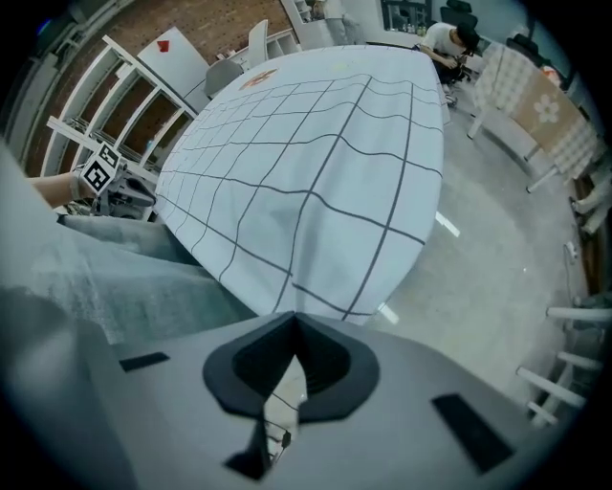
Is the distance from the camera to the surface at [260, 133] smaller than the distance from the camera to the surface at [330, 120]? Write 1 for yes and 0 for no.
0
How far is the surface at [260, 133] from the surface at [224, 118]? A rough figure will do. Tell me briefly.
approx 0.17 m
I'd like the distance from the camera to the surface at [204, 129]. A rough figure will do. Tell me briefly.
0.26 m.
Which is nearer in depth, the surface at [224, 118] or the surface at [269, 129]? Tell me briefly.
the surface at [269, 129]
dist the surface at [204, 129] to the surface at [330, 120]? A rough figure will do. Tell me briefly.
Around 0.33 m.
